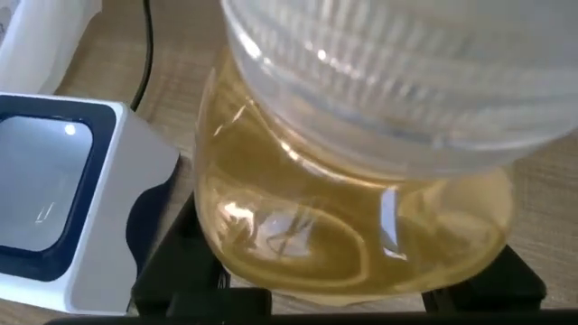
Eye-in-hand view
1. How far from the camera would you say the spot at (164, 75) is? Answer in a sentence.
I'd say 0.249 m.
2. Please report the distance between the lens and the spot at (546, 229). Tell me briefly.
Roughly 0.178 m.
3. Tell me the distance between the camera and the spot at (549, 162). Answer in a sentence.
The spot at (549, 162) sits about 0.193 m away.
